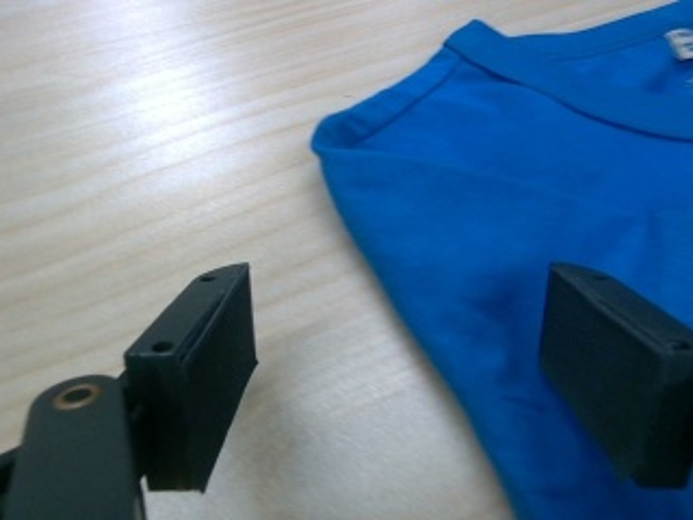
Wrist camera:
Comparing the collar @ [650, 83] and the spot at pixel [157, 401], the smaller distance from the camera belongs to the spot at pixel [157, 401].
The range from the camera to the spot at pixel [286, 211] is 13.6 cm.
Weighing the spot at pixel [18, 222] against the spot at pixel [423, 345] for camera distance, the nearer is the spot at pixel [423, 345].
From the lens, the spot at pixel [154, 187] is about 14.4 cm away.
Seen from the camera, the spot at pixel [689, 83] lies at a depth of 15.0 cm.
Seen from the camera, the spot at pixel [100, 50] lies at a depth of 18.4 cm.
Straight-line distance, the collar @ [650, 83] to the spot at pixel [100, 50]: 19.9 cm.
